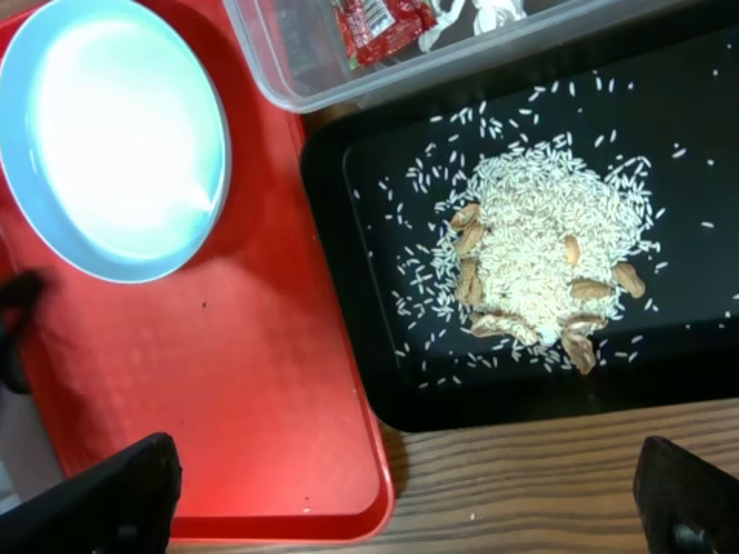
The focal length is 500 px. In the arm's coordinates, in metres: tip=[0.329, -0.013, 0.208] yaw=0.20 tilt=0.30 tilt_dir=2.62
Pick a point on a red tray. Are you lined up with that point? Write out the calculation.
Red tray: at (200, 354)
Going straight down, the gripper lands at: (490, 255)
Gap right in the image ≈ -0.212 m
Gap up in the image ≈ -0.088 m
Image right, in the arm's axes = (cos(yaw), sin(yaw)) = (cos(0.20), sin(0.20)) = (0.980, 0.199)
Image up, in the arm's axes = (-sin(yaw), cos(yaw)) = (-0.199, 0.980)
Move = gap right * image right + gap up * image up = -0.212 * (0.980, 0.199) + (-0.088) * (-0.199, 0.980) = (-0.190, -0.128) m
New position = tip + move = (0.329, -0.013) + (-0.190, -0.128) = (0.139, -0.141) m
Distance to move = sqrt((-0.190)^2 + (-0.128)^2) = 0.229 m
Lined up (within 0.02 m)? 0.229 >= 0.02, so no
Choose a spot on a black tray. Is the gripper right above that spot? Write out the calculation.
Black tray: at (696, 54)
Going straight down, the gripper lands at: (490, 255)
Gap right in the image ≈ 0.098 m
Gap up in the image ≈ 0.108 m
Image right, in the arm's axes = (cos(yaw), sin(yaw)) = (cos(0.20), sin(0.20)) = (0.980, 0.199)
Image up, in the arm's axes = (-sin(yaw), cos(yaw)) = (-0.199, 0.980)
Move = gap right * image right + gap up * image up = 0.098 * (0.980, 0.199) + 0.108 * (-0.199, 0.980) = (0.075, 0.125) m
New position = tip + move = (0.329, -0.013) + (0.075, 0.125) = (0.404, 0.112) m
Distance to move = sqrt(0.075^2 + 0.125^2) = 0.146 m
Lined up (within 0.02 m)? 0.146 >= 0.02, so no
